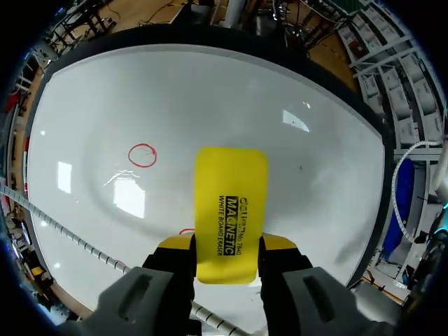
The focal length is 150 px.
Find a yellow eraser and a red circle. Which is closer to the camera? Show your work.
Yellow eraser: at (231, 183), depth ≈ 9.3 cm
Red circle: at (141, 145), depth ≈ 13.7 cm
Comparison: 9.3 < 13.7
Closer: yellow eraser
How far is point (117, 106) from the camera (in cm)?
13.0
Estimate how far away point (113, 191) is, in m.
0.132
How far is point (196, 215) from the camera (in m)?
0.092
